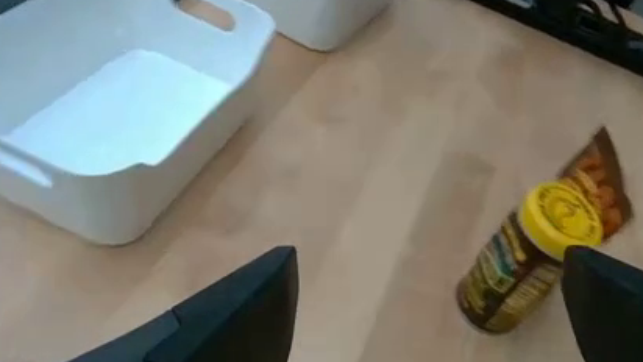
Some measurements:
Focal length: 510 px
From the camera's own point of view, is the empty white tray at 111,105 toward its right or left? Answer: Left.
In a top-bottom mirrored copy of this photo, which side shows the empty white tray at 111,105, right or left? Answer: Left.
